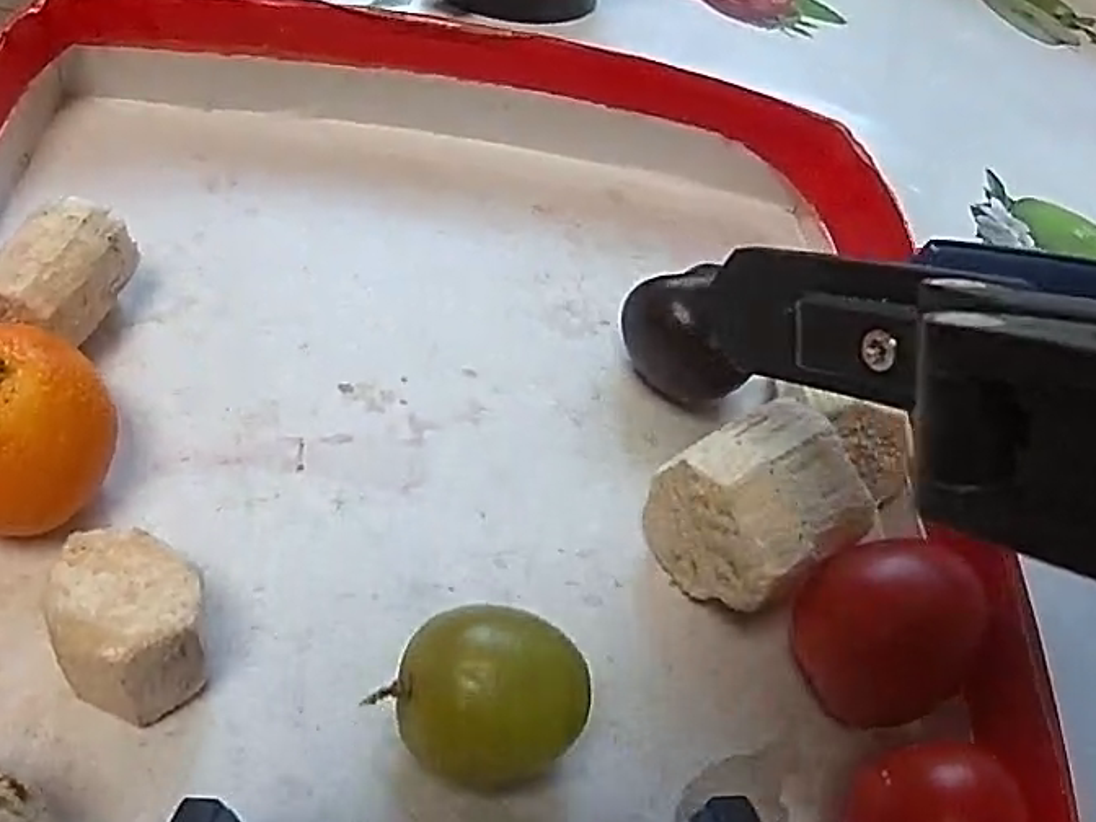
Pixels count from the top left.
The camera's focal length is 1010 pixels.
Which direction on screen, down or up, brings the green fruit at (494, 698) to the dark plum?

Up

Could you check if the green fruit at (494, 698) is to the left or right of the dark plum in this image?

Left

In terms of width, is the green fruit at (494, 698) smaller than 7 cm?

Yes

